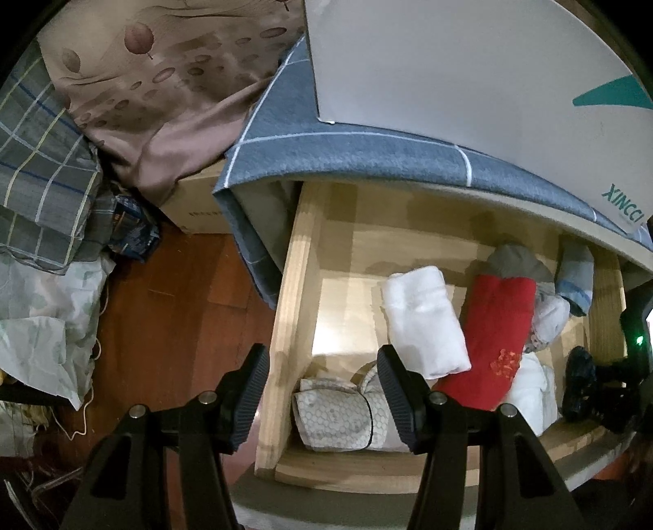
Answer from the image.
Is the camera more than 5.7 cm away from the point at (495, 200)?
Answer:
yes
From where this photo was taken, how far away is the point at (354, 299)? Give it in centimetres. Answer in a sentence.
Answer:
The z-distance from the camera to the point at (354, 299) is 23.8 cm.
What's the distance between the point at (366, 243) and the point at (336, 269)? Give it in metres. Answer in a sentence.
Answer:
The segment joining the point at (366, 243) and the point at (336, 269) has a length of 0.044 m.
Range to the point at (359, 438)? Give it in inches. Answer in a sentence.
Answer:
The depth of the point at (359, 438) is 6.1 in.
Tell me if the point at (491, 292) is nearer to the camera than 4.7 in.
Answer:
no
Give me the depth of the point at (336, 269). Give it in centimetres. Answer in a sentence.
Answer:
The camera sees the point at (336, 269) at a depth of 24.8 cm.
